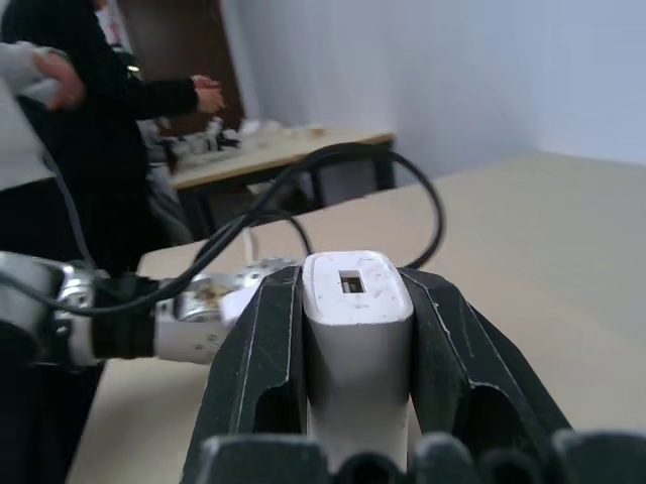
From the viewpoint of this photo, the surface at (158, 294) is 23.1 cm away.
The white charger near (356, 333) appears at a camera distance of 7.4 cm.
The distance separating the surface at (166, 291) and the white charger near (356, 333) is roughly 18.1 cm.
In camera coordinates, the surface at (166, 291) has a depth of 22.8 cm.
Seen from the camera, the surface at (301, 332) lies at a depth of 7.2 cm.
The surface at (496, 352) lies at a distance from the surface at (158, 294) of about 20.7 cm.
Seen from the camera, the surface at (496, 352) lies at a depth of 6.4 cm.
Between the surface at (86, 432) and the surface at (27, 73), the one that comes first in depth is the surface at (86, 432).
